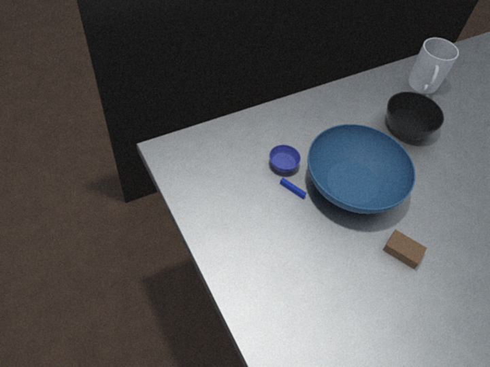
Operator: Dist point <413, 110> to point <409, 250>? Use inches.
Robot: about 17.8 inches
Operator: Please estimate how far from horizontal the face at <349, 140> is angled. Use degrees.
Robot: about 49°
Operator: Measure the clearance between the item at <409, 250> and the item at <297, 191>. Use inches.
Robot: about 8.0 inches
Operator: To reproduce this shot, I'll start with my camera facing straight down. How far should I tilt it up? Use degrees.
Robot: about 36°
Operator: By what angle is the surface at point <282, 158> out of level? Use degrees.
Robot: about 0°
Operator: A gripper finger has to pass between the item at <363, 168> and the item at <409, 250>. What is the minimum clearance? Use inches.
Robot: about 1.7 inches
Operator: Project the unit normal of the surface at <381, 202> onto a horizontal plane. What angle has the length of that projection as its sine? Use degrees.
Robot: about 37°
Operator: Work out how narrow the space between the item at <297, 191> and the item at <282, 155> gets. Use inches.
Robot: about 0.7 inches
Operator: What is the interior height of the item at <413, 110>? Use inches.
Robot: about 1.8 inches
